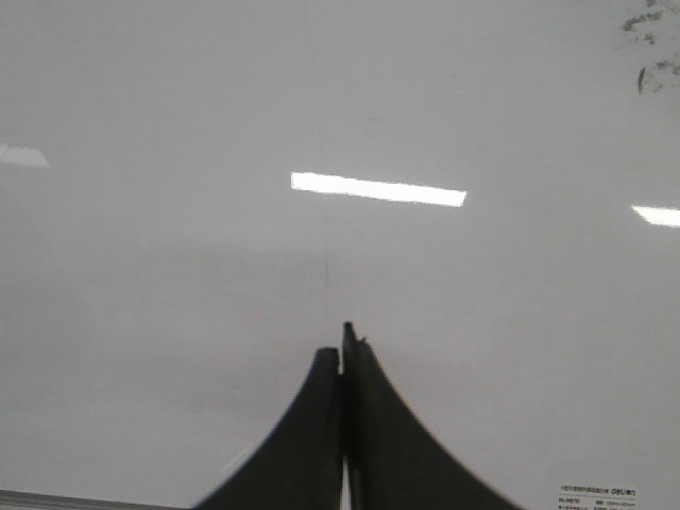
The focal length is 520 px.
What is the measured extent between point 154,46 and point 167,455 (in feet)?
0.816

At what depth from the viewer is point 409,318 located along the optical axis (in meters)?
0.316

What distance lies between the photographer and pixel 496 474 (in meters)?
0.324

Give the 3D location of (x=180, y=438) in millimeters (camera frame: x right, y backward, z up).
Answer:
(-97, -326, -121)

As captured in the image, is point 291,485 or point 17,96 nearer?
point 291,485

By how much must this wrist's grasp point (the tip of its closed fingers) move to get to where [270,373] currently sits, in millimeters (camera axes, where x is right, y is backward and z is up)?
(-43, -204, -48)

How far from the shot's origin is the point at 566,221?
1.027ft

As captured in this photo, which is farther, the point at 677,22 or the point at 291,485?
the point at 677,22

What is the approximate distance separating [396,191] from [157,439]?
8.32 inches

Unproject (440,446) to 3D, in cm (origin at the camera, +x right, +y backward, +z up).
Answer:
(1.5, -7.4, -2.9)

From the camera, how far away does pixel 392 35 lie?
0.313 metres

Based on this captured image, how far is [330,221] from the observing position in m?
0.314

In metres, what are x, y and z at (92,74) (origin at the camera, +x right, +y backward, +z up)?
(-0.145, -0.314, 0.100)

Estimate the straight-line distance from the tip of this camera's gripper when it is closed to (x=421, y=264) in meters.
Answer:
0.204

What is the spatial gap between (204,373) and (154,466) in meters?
0.067

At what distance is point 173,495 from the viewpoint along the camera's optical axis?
329 mm

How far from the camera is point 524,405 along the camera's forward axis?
0.320 meters

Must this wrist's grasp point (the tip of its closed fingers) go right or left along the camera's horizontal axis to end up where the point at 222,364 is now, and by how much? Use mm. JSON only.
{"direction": "left", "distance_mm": 73}

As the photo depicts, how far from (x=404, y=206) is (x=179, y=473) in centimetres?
21.6

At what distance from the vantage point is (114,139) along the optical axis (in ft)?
1.032

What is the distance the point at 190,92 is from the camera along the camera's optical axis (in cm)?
31.4

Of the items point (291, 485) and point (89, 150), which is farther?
point (89, 150)

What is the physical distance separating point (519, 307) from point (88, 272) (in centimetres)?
25.9

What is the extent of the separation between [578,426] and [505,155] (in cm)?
17.0

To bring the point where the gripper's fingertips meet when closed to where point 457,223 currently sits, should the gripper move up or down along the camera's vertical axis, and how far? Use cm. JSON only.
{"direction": "up", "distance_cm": 4.3}
